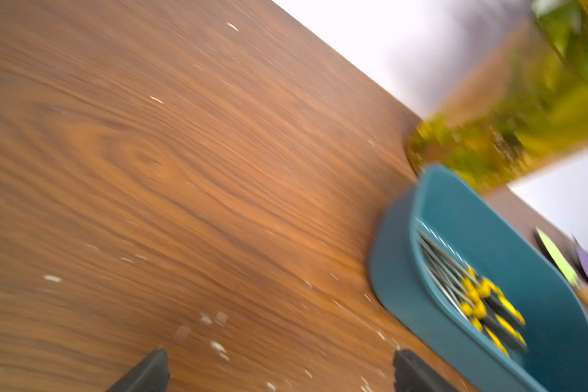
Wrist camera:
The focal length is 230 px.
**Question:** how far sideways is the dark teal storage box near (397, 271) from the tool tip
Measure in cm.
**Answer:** Close to 9.6 cm right.

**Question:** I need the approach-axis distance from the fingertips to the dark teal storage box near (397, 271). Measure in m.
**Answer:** 0.086 m along the approach axis.

